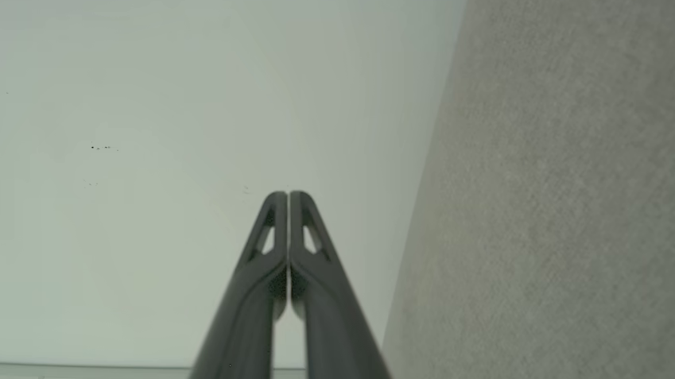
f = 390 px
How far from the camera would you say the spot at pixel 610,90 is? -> 186mm
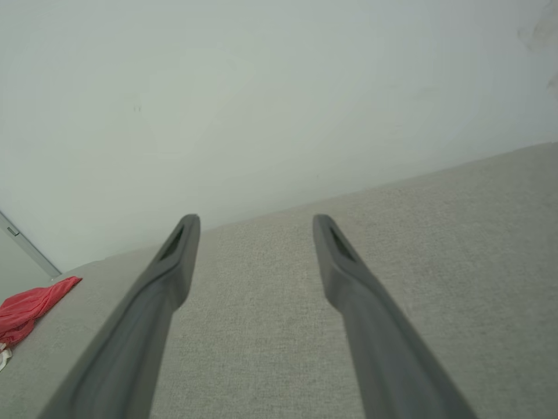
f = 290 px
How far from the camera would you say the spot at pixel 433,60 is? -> 494mm
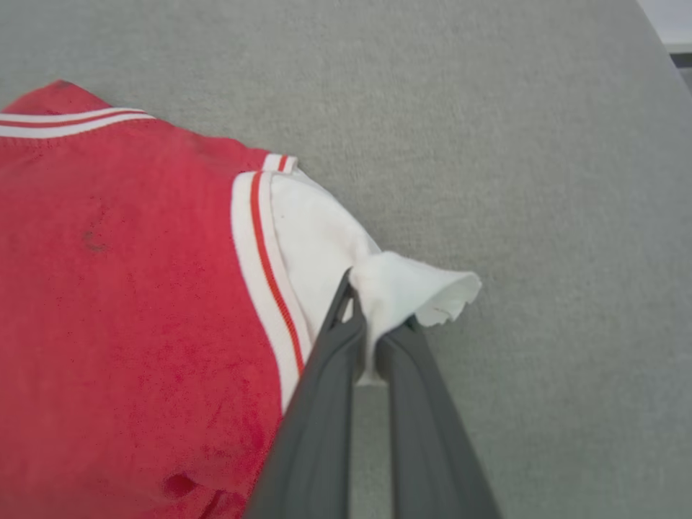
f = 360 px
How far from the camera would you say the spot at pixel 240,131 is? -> 215mm
